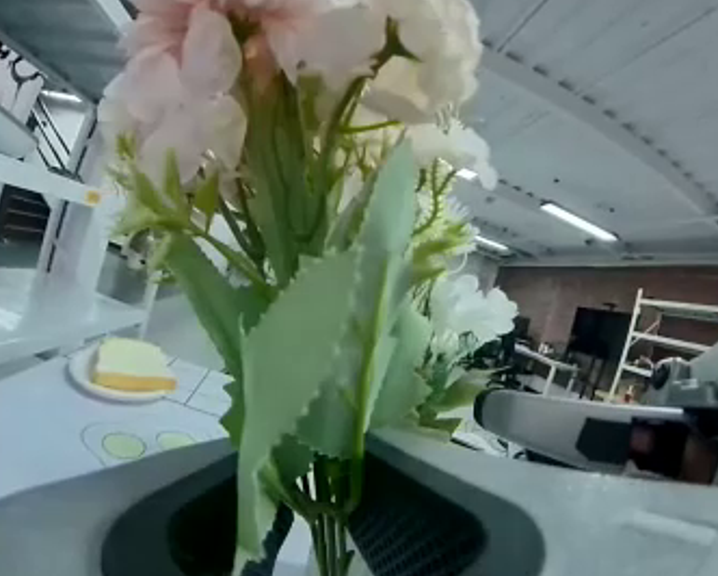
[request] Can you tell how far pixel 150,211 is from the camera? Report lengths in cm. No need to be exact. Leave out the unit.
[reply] 8
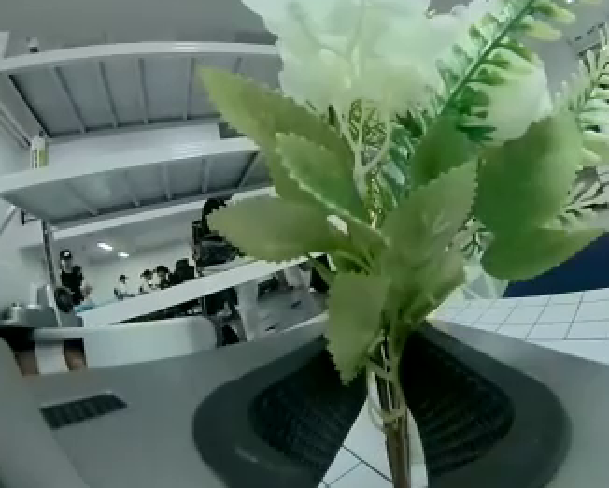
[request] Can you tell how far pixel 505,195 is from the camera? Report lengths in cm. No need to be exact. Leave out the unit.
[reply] 8
